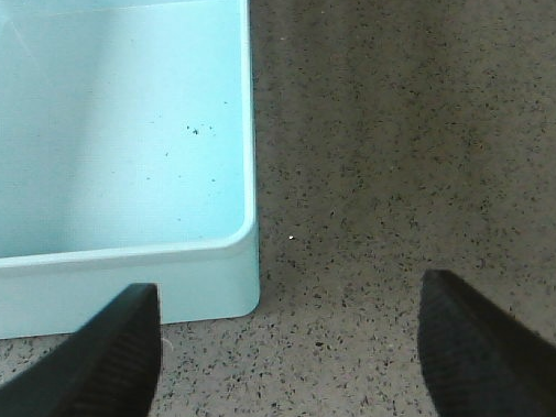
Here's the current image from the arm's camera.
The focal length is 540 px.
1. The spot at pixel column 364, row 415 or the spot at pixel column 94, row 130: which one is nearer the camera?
spot at pixel column 364, row 415
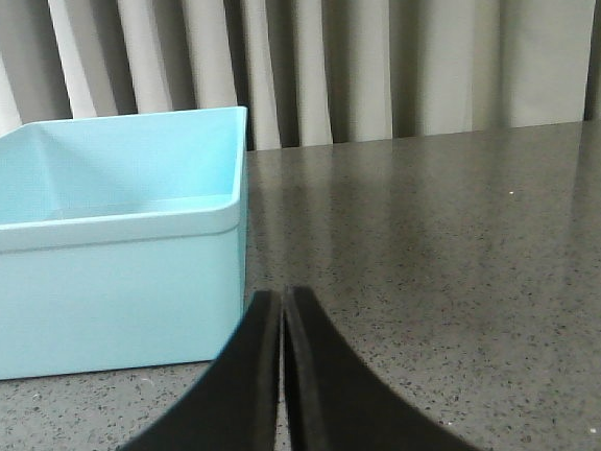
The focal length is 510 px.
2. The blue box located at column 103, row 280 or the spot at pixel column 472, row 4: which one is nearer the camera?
blue box located at column 103, row 280
